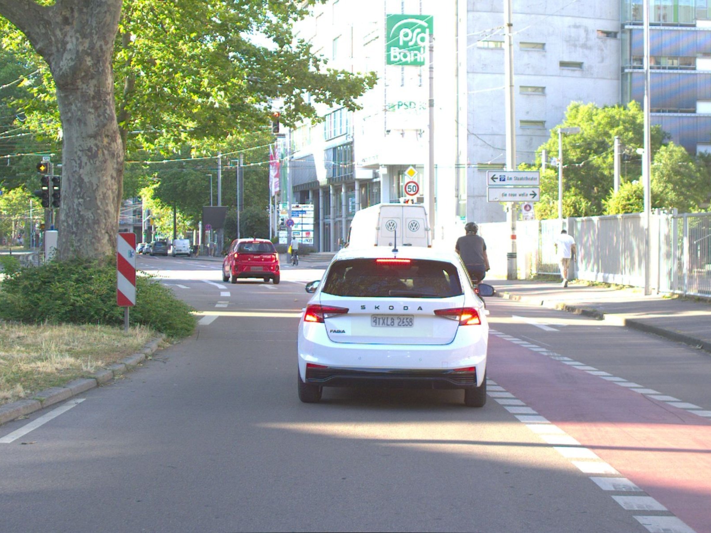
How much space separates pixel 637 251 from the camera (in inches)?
1614

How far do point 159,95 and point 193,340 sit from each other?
442 inches

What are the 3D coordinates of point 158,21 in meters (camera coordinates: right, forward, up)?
(-3.98, 30.79, 4.92)

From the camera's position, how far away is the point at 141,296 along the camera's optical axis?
20841 millimetres

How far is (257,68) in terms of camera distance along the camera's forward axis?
34.2 meters

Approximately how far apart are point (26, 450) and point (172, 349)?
30.0 feet

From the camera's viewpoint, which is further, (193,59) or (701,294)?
(701,294)

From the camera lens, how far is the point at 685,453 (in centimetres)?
1115

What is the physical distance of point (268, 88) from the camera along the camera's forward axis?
32.7 meters

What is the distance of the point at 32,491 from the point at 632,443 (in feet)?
15.9

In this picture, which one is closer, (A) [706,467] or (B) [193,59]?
(A) [706,467]

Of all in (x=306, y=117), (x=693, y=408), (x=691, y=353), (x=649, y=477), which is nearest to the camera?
(x=649, y=477)

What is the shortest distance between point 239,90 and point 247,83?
0.91ft

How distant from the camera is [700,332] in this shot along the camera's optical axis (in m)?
24.2

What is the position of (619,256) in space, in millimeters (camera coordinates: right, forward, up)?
(7490, 43250, 296)

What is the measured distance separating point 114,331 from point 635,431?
33.0 ft

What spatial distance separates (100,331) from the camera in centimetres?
2060

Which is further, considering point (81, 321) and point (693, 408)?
point (81, 321)

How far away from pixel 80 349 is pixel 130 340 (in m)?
1.62

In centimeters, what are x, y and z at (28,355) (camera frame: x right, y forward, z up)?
(-354, 1647, -96)

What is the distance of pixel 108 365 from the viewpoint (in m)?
15.9

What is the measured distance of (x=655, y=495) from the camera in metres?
9.22

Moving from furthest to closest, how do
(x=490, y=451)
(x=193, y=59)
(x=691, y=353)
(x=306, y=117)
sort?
(x=306, y=117)
(x=193, y=59)
(x=691, y=353)
(x=490, y=451)
